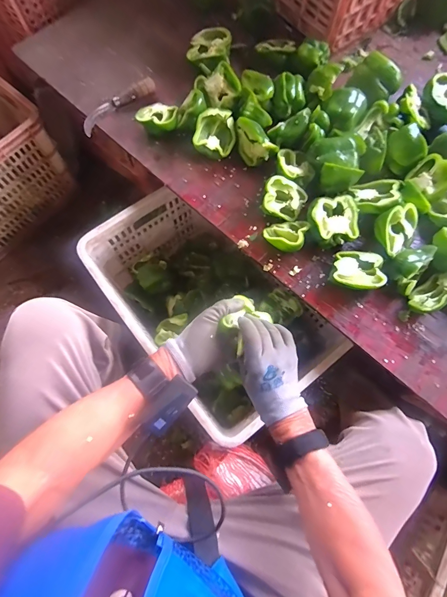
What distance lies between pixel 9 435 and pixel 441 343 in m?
0.689

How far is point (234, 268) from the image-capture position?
845 mm

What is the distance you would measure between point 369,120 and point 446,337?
17.91 inches

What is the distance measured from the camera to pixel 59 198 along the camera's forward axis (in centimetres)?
110.5

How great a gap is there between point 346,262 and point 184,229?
0.519 meters

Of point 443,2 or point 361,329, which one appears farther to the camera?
point 443,2

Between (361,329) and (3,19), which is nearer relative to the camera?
(361,329)

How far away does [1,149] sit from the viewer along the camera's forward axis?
85.2 centimetres

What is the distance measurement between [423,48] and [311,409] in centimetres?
98.0

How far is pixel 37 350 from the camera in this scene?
0.432 metres

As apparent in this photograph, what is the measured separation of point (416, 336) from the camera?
0.578 meters

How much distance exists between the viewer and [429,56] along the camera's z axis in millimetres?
807

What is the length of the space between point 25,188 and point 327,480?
1101 millimetres

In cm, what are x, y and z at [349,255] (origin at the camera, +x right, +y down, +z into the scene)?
(22.9, -7.8, 58.7)

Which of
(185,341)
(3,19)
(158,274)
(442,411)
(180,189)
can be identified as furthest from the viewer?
(3,19)

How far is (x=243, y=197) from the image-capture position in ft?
2.142

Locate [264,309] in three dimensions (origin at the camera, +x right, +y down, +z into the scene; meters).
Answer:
(0.092, 0.025, 0.735)

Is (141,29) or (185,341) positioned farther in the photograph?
(141,29)

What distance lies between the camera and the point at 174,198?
0.784 metres

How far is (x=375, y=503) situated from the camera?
1.485ft

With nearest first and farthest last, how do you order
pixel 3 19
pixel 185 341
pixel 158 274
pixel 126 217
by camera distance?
pixel 185 341, pixel 126 217, pixel 158 274, pixel 3 19

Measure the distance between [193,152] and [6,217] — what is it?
27.57 inches

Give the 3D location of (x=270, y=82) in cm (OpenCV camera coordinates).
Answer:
(10.1, -46.3, 69.0)
